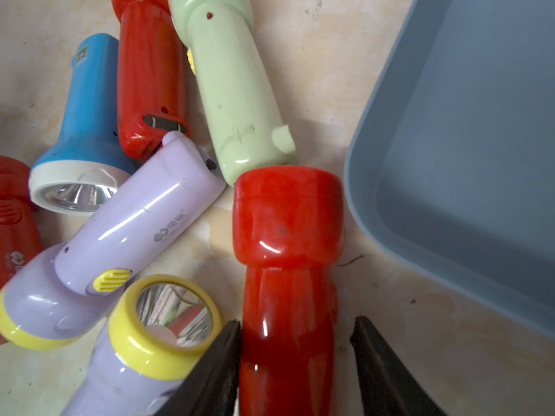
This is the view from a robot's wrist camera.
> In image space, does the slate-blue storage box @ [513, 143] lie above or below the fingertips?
above
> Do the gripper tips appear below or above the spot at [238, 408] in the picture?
above
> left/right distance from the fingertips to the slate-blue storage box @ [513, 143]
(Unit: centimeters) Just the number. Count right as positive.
+9.1
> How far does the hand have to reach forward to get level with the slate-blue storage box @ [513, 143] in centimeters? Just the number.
3.7
